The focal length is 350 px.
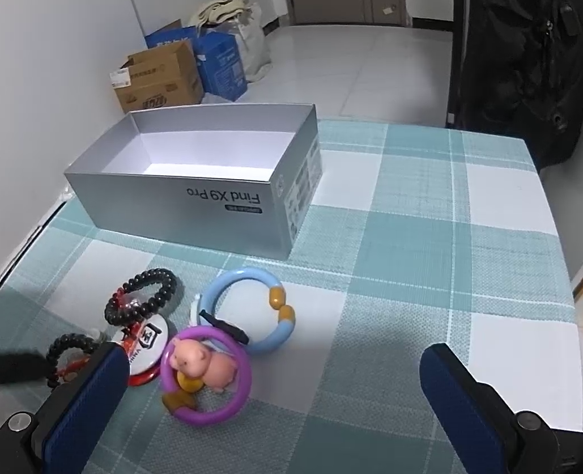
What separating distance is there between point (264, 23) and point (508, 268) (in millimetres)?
2409

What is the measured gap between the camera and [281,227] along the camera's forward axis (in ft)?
0.67

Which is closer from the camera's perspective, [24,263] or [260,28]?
[24,263]

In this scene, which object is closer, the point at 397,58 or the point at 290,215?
the point at 290,215

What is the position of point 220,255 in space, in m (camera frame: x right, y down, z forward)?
(-0.048, 0.012, 0.233)

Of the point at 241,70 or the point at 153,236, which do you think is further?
the point at 241,70

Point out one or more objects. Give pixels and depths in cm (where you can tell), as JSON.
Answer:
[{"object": "open grey box", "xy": [206, 185], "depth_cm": 19.2}, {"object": "blue ring", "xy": [249, 318]}, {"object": "black bead bracelet", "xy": [70, 350]}, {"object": "desk", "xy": [410, 248], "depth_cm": 21.3}, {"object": "round badge", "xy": [149, 338], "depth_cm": 17.4}, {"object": "pink pig", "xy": [206, 375], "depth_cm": 15.9}]

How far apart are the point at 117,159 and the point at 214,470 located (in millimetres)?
267

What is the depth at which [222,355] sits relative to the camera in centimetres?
16.5

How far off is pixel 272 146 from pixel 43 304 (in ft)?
0.74

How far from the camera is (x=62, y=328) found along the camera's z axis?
203mm

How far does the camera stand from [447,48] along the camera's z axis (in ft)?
5.36

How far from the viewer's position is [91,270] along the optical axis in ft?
0.79

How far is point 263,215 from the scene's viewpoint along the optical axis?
19.6 centimetres

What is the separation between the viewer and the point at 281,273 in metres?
0.21

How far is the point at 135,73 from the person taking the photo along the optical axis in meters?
0.96

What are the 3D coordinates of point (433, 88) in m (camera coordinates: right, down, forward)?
(0.587, -0.609, 1.264)

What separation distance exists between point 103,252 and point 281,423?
19.3 centimetres
